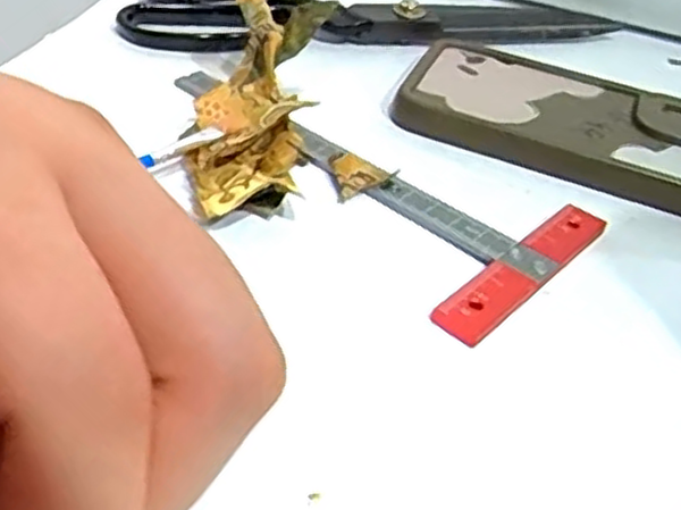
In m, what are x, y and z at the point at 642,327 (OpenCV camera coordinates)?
(0.089, 0.021, 0.259)

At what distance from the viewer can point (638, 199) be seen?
0.323 m

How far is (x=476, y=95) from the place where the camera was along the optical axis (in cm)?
34.8

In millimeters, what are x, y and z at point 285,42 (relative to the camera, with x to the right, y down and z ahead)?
(-21, -81, 312)

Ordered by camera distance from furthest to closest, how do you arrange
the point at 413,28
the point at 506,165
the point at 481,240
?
the point at 413,28, the point at 506,165, the point at 481,240

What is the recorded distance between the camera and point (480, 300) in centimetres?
25.2

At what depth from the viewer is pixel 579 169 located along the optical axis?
323 mm

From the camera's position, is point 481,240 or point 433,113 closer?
point 481,240

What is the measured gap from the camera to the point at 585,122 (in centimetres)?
34.5

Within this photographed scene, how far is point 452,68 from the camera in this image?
0.368m

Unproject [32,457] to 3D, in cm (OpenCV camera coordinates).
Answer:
(-3.7, 2.4, 10.0)

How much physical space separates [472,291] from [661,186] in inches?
4.18

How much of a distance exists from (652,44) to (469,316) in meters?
0.275

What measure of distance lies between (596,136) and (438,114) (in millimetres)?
62

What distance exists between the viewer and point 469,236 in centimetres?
27.8

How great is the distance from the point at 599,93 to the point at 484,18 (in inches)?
2.87

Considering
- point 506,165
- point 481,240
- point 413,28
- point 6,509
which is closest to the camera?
point 6,509

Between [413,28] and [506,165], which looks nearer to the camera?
[506,165]

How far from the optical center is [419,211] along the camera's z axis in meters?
0.286

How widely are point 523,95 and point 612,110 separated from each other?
3.8cm

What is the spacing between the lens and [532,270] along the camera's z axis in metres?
0.270
